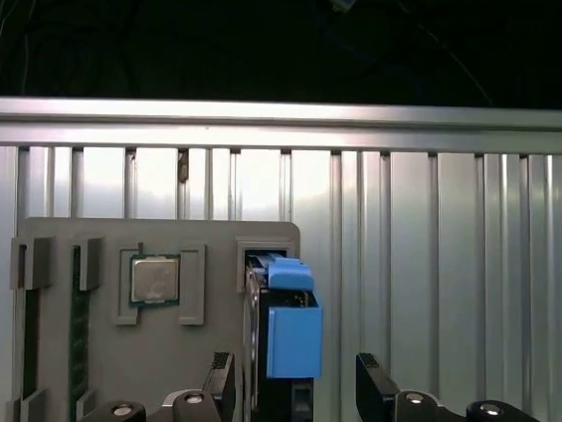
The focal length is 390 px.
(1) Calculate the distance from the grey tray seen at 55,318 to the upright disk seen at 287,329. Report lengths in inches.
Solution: 8.7 inches
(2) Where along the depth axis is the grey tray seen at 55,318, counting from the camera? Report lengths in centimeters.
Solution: 28.3 centimeters
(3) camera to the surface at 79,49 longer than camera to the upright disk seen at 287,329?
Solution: yep
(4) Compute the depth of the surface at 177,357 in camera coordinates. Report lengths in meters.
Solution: 0.289 meters
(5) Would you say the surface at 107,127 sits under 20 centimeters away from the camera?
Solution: nope
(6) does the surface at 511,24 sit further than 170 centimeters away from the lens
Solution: nope
